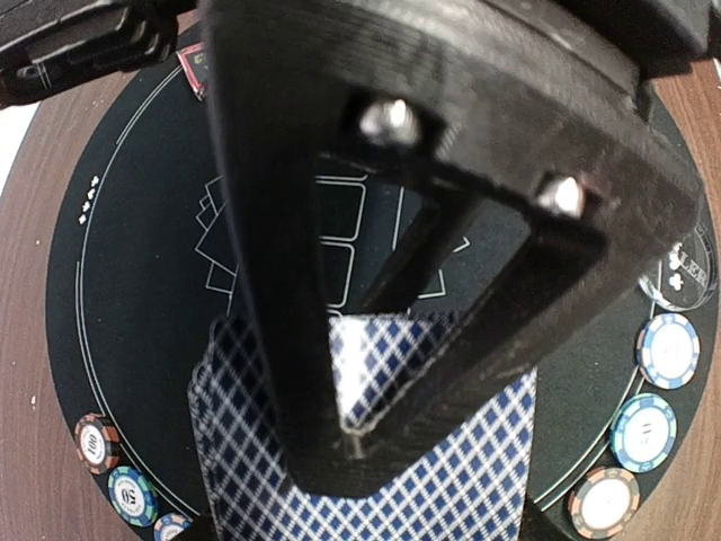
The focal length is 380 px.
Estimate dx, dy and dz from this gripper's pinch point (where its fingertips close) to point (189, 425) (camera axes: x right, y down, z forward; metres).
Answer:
(-0.105, 0.029, 0.098)

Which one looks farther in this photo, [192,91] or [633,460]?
[192,91]

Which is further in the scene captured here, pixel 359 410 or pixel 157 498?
pixel 157 498

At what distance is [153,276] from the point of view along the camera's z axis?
214mm

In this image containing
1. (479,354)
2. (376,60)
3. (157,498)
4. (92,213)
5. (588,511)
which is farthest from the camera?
(92,213)

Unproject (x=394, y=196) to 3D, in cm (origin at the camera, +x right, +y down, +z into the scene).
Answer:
(1.3, -4.6, 20.0)

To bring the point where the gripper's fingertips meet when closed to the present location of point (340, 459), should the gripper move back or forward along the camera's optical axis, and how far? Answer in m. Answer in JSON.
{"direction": "back", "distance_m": 0.033}

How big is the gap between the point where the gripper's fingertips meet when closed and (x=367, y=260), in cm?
12.0

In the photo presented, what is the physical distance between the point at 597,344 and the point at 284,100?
0.624ft

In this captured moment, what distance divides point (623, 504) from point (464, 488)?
15.1cm

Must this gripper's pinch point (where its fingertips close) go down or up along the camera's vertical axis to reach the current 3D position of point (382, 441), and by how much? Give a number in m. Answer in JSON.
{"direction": "up", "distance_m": 0.026}

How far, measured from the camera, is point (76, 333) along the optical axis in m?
0.218

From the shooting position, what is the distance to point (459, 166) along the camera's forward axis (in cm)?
3.7

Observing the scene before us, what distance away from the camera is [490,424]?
6.8cm

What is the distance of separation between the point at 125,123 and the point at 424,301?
278mm

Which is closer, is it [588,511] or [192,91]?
[588,511]

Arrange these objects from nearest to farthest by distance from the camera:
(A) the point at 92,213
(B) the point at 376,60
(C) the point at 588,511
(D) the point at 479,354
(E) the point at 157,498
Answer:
(B) the point at 376,60 → (D) the point at 479,354 → (C) the point at 588,511 → (E) the point at 157,498 → (A) the point at 92,213

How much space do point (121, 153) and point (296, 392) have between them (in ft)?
0.962

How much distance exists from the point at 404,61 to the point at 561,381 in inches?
7.04

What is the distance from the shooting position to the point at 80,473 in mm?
198

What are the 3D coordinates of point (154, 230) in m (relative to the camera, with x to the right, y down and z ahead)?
(-0.143, -0.034, 0.222)

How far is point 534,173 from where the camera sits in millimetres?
37

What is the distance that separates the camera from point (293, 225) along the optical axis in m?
0.038

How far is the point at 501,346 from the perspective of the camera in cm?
5.0

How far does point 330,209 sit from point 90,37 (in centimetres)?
15.7

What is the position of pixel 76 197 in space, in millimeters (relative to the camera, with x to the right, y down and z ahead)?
(-246, -70, 246)

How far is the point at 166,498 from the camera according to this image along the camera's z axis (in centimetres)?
18.3
